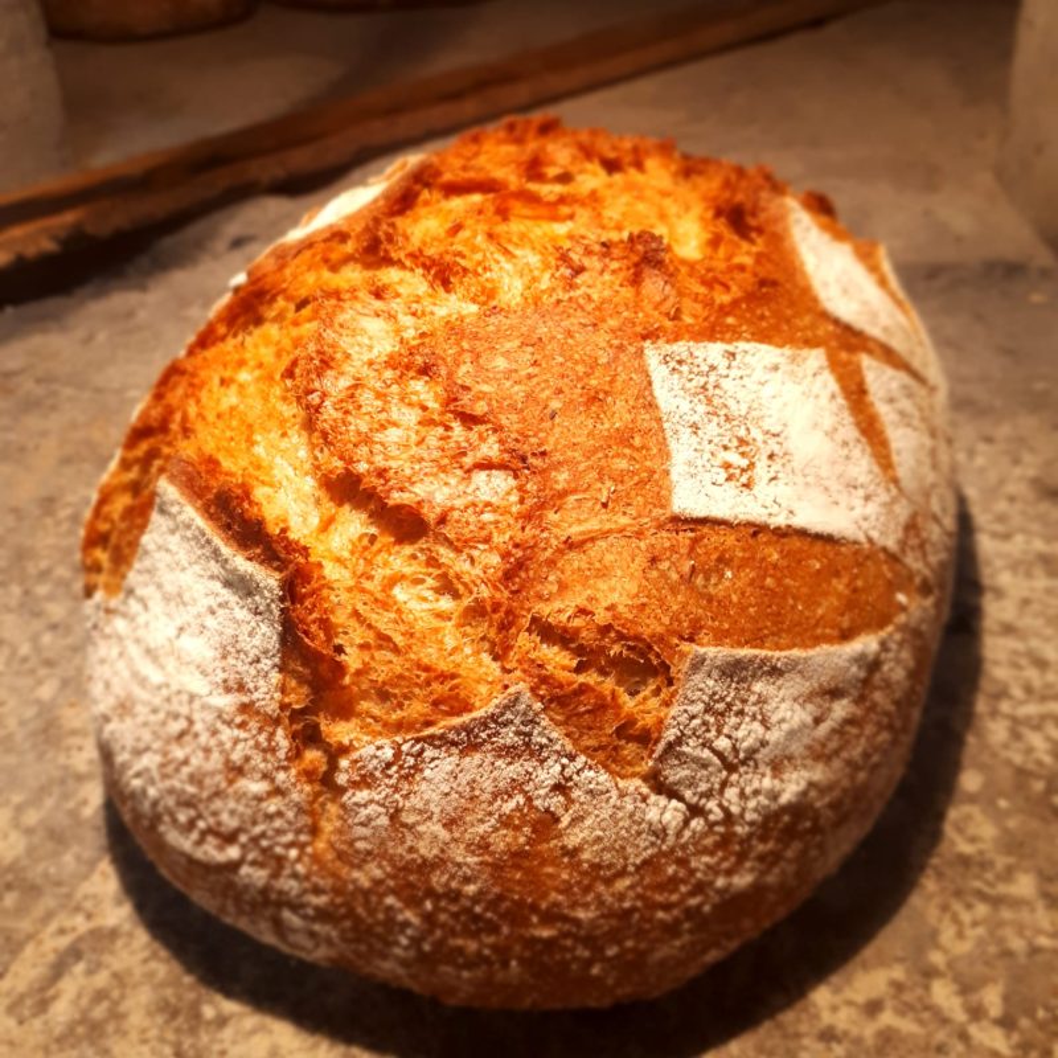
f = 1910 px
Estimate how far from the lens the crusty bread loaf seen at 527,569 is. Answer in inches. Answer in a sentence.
From where the picture was taken, the crusty bread loaf seen at 527,569 is about 19.6 in away.
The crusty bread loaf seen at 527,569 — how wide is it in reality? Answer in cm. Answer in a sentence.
From the image, the width of the crusty bread loaf seen at 527,569 is estimated at 25.0 cm.
